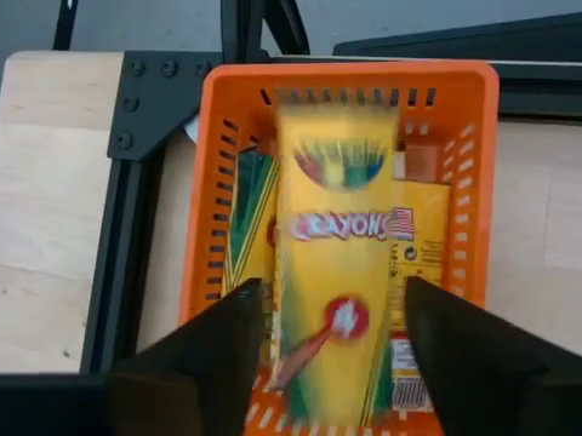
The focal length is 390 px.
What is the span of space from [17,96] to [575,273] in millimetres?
348

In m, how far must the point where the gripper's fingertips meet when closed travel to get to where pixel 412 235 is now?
0.066

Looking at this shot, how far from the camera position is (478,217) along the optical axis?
0.147 metres

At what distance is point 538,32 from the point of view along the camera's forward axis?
0.186 m

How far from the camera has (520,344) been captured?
0.066m

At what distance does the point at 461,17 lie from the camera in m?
0.216

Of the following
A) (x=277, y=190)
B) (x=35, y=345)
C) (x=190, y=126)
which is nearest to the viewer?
(x=277, y=190)

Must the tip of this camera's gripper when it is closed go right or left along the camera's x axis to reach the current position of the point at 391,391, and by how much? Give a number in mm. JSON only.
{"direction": "right", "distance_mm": 29}

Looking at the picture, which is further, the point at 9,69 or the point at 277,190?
the point at 9,69

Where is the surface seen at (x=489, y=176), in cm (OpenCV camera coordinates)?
(7.5, -1.6, 14.7)

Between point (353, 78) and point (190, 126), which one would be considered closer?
point (353, 78)

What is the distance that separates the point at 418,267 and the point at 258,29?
0.443 feet

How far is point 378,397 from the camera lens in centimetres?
15.6

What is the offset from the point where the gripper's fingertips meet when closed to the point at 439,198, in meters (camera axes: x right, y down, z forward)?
(0.051, -0.029, 0.055)

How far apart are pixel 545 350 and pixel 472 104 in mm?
123

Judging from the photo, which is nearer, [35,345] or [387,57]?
[387,57]

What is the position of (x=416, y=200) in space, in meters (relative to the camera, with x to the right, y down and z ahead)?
(0.052, -0.007, 0.163)

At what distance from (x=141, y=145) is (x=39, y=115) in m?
0.106

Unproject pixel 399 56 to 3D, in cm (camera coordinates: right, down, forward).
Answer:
(5.6, -8.3, 20.1)

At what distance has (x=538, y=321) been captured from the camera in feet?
0.598

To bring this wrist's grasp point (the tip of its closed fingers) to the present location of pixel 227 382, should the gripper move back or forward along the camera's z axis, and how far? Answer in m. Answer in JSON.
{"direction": "back", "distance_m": 0.038}

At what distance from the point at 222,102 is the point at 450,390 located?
15.5cm

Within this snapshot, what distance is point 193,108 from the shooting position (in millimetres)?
202

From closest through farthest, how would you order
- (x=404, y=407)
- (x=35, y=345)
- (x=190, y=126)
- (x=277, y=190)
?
(x=404, y=407) → (x=277, y=190) → (x=190, y=126) → (x=35, y=345)

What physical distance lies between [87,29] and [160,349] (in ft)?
5.051

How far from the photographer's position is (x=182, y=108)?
20.4cm

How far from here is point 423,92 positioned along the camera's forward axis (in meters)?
0.164
